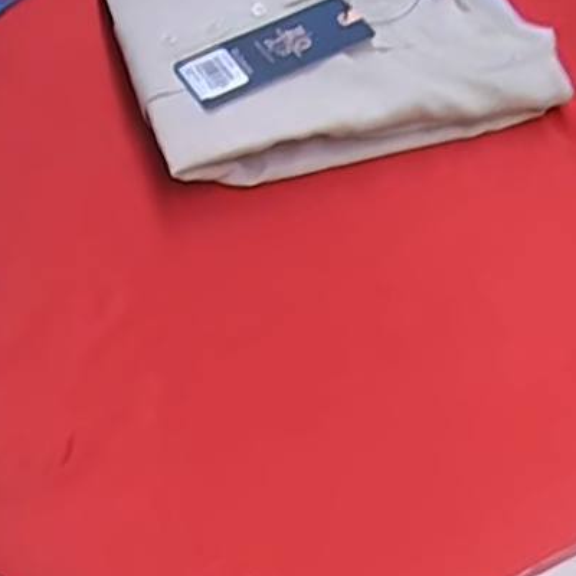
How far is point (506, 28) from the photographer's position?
0.573 metres

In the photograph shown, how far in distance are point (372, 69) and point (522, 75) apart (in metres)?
0.093

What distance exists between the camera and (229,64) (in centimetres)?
51.5

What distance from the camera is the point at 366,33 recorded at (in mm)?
543

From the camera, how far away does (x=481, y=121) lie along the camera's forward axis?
1.795 ft

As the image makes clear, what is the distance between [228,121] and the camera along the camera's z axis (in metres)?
0.498

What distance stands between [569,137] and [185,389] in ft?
0.949

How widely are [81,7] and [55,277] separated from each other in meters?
0.218

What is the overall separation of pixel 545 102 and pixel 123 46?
264mm

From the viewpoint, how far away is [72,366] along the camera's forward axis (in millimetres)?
440

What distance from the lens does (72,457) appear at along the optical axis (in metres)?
0.417

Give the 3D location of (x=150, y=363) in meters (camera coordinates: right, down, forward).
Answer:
(-0.077, 0.042, 0.447)

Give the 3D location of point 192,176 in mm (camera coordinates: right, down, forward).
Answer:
(-59, -65, 492)

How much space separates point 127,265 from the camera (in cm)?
47.2

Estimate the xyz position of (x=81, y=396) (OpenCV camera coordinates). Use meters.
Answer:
(-0.113, 0.059, 0.433)

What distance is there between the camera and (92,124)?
50.9 cm
